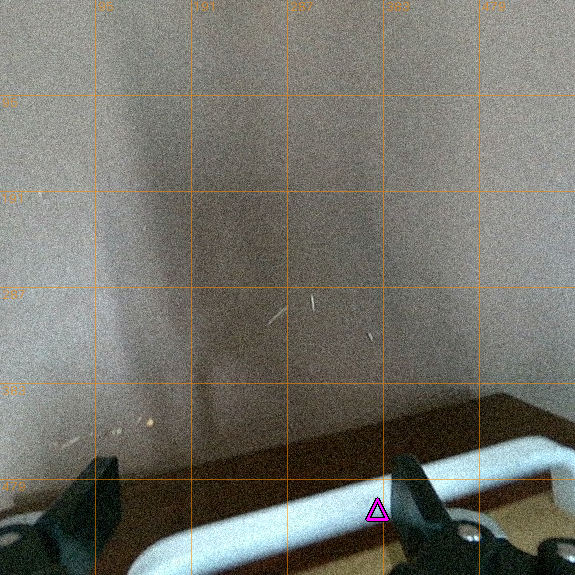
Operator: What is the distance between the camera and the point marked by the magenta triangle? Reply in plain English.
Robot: The depth of the point marked by the magenta triangle is 0.183 m.
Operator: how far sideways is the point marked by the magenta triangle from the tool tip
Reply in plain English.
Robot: The left/right gap between the gripper fingers and the point marked by the magenta triangle measures 0.047 m right.
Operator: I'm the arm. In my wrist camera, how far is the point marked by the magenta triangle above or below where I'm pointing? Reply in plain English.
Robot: In the gripper's frame, the point marked by the magenta triangle sits relative to its pointing line, up or down, at 0.026 m down.
